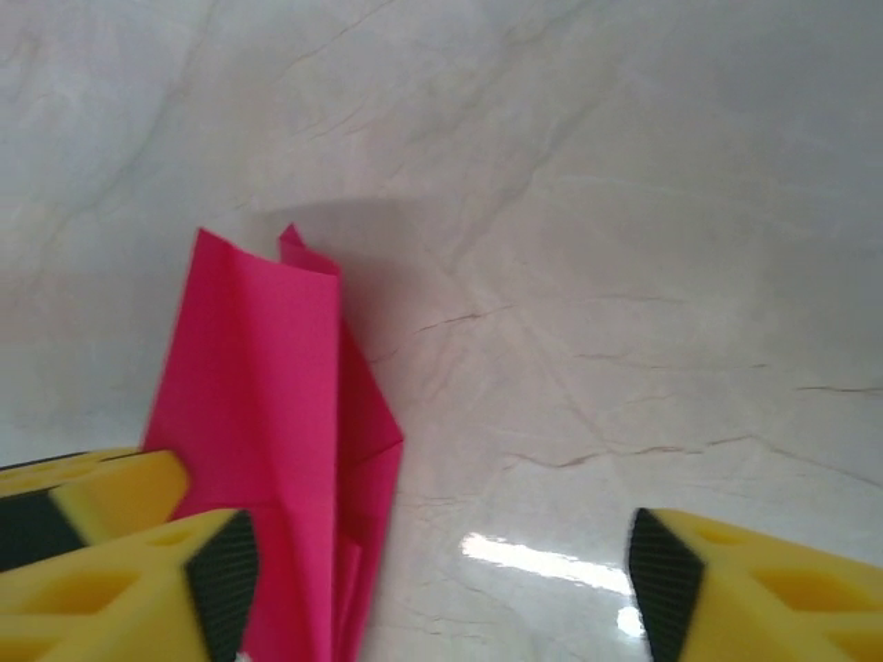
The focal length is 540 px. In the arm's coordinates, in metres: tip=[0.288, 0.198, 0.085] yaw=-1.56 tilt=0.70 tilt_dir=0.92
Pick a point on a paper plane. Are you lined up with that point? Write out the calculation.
Paper plane: pixel (262, 399)
Where the gripper would land if lowered straight down: (589, 442)
Offset right in the picture ≈ -0.110 m
Offset up in the picture ≈ 0.007 m
Picture right, in the arm's axes = (cos(yaw), sin(yaw)) = (cos(-1.56), sin(-1.56)) = (0.011, -1.000)
Picture up, in the arm's axes = (-sin(yaw), cos(yaw)) = (1.000, 0.011)
Move = offset right * picture right + offset up * picture up = -0.110 * (0.011, -1.000) + 0.007 * (1.000, 0.011) = (0.006, 0.110) m
Target = tip + move = (0.288, 0.198) + (0.006, 0.110) = (0.294, 0.308) m
Distance to move = sqrt(0.006^2 + 0.110^2) = 0.110 m
Lined up (within 0.02 m)? 0.110 >= 0.02, so no
